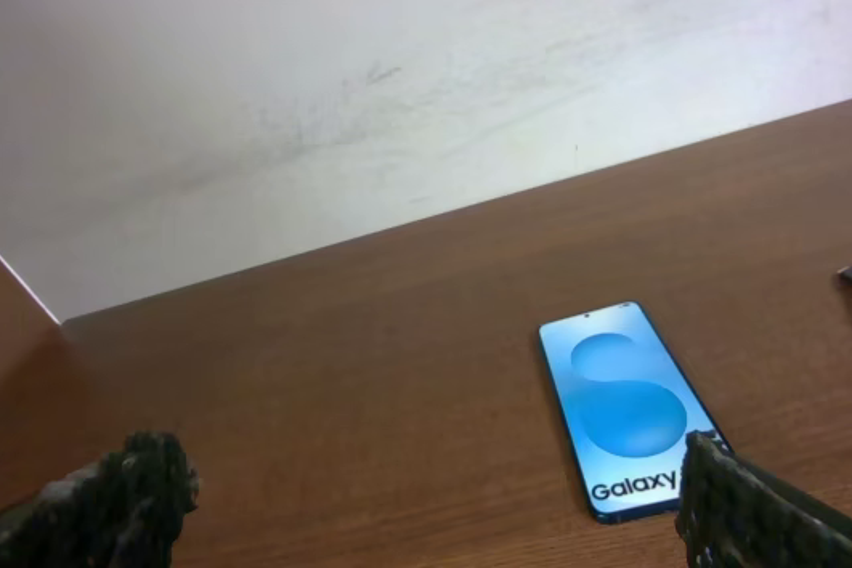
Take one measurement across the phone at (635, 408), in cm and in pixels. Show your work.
Real size ≈ 7.5 cm
Edge pixels: (567, 429), (693, 392)
Apparent size = √((693 − 567)² + (429 − 392)²) = 131 px
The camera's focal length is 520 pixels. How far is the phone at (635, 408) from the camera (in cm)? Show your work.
Depth = focal length × real size ÷ apparent size = 520 × 7.5 ÷ 131 = 29.8 cm
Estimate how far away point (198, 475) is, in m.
0.365
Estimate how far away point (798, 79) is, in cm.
56.0
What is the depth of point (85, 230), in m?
0.632
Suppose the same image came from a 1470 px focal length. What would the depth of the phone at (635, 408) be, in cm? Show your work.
Depth = focal length × real size ÷ apparent size = 1470 × 7.5 ÷ 131 = 84.2 cm
